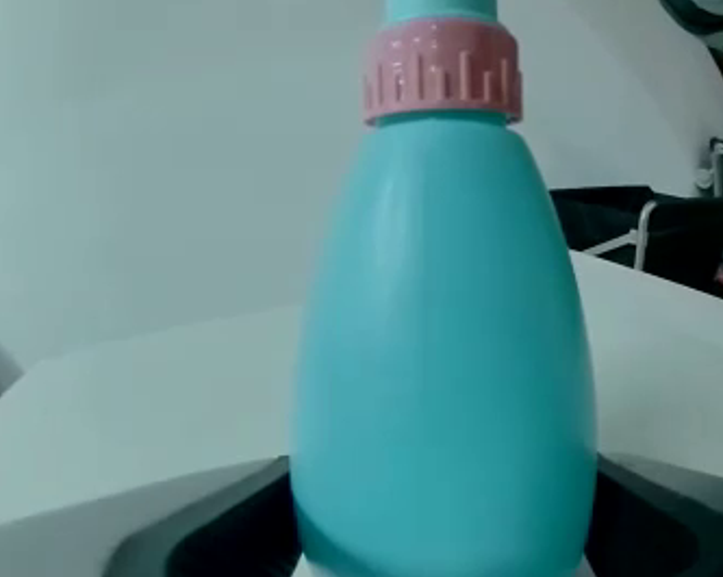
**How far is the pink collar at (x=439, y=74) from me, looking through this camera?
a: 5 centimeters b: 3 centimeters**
a

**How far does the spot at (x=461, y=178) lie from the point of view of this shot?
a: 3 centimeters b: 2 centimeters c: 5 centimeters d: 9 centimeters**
c

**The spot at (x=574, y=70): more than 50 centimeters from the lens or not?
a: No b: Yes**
b

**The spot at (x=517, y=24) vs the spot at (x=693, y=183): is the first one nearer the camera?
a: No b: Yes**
b

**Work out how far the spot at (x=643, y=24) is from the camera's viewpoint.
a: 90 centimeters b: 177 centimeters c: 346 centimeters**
a

